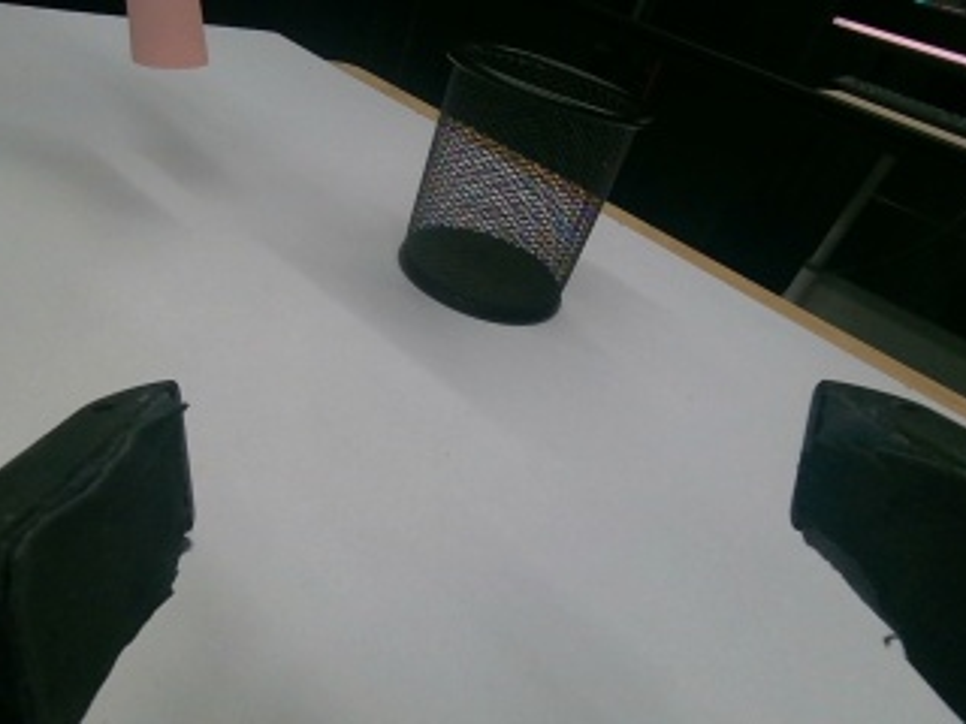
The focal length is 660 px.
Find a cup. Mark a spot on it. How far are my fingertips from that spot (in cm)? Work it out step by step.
Where the fingertips would meet: pixel (488, 400), depth ≈ 11.2 cm
Cup: pixel (508, 188), depth ≈ 26.3 cm
Ahead = object depth - fingertip depth = 26.3 - 11.2 = 15.1 cm
Right of the fingertips ≈ 2.0 cm
Down from the fingertips ≈ -7.6 cm
Straight-line distance = √(ahead² + right² + down²) = √(15.1² + 2.0² + (-7.6)²) = 17.0 cm
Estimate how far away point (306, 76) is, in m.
0.54
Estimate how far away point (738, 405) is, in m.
0.30
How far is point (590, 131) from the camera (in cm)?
25.1
